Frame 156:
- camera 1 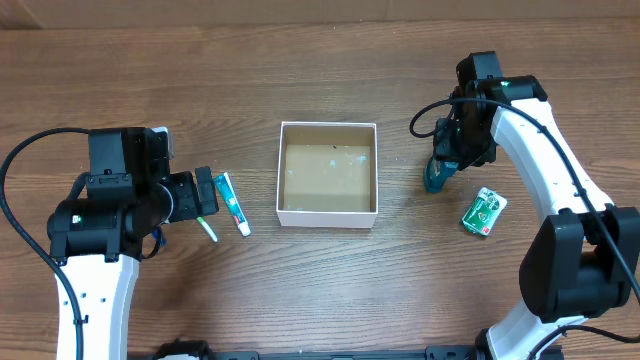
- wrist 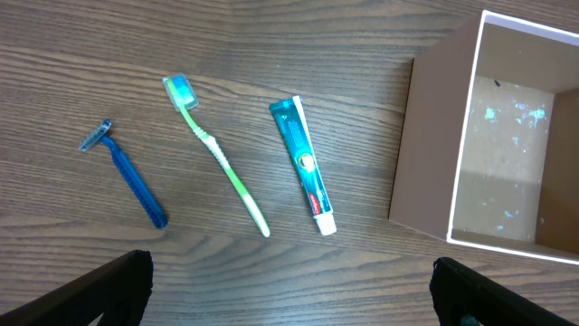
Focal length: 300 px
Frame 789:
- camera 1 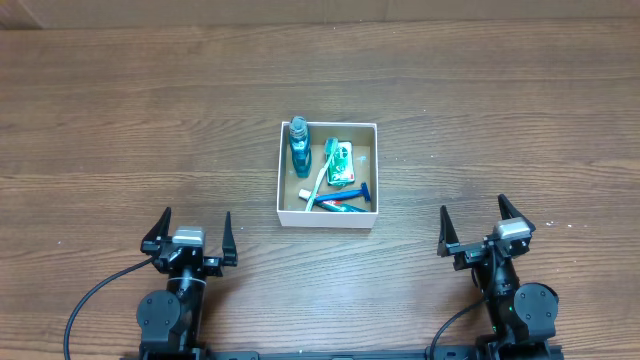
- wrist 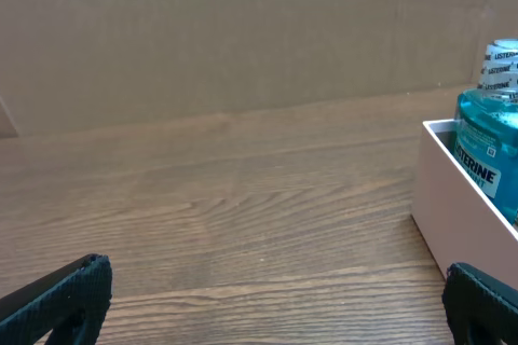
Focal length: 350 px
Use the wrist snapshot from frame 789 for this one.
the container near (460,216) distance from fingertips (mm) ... 193
